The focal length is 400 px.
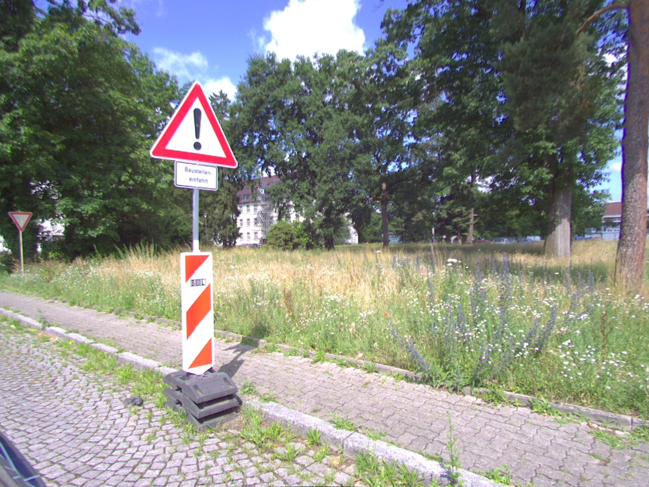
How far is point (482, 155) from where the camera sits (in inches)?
1033

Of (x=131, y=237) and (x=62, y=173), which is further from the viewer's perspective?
(x=131, y=237)

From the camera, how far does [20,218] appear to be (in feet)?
50.8

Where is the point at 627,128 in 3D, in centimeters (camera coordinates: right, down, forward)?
(716, -263, 965)

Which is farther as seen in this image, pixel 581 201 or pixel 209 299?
pixel 581 201

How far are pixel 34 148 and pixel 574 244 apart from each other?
2808 cm

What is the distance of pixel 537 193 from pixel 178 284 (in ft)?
65.0

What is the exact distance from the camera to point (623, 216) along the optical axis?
10060 millimetres

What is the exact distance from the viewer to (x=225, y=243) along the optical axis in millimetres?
62839

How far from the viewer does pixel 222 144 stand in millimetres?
3901

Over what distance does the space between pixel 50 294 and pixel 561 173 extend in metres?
24.4

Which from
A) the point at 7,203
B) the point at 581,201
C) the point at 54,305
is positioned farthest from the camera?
the point at 581,201

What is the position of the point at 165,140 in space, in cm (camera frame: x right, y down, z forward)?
(-140, -88, 355)

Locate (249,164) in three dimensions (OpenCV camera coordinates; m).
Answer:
(-9.47, -9.71, 50.95)

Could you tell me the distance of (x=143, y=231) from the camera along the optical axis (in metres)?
26.1

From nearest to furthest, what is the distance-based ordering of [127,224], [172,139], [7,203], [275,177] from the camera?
[172,139]
[7,203]
[127,224]
[275,177]

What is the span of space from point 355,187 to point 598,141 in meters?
19.4

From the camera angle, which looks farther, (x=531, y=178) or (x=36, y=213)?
(x=531, y=178)

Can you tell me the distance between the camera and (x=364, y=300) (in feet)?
24.4

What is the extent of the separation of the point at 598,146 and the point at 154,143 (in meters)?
22.6

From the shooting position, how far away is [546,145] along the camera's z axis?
21094mm

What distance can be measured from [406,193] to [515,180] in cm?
1234

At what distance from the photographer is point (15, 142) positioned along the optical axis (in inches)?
609
